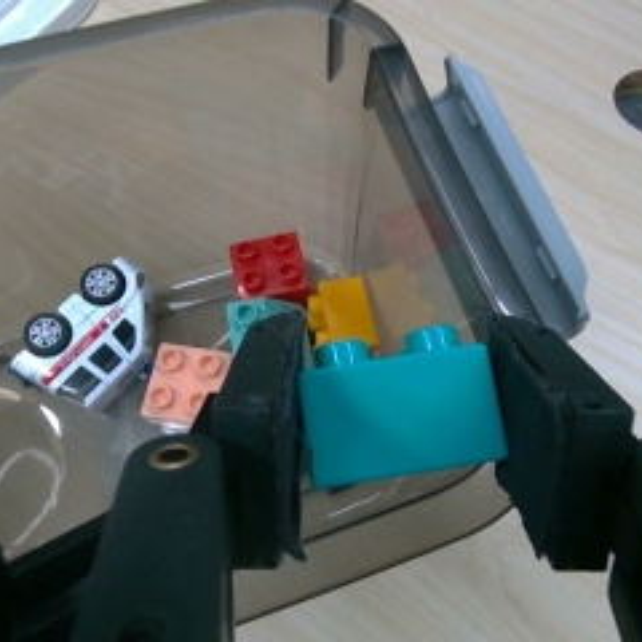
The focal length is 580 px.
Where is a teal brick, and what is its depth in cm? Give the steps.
Position in the image: (399, 407)
Edge pixels: (306, 420), (493, 388)
Size in the image = √((493 − 306)² + (420 − 388)²) = 190 px
Actual size ≈ 3.0 cm
Depth = focal length × actual size ÷ size in the image = 580 × 3.0 ÷ 190 = 9.2 cm
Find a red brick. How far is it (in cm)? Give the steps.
Position in the image: (276, 266)
Edge pixels: (234, 280), (307, 265)
Size in the image = √((307 − 234)² + (280 − 265)²) = 75 px
Actual size ≈ 3.3 cm
Depth = focal length × actual size ÷ size in the image = 580 × 3.3 ÷ 75 = 25.5 cm
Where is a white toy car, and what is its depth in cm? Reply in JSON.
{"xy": [86, 333], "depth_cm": 22.5}
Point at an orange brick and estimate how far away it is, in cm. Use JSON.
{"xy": [343, 311], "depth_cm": 23.7}
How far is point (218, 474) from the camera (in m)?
0.066
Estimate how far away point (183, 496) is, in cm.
6.3
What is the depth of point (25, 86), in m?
0.182
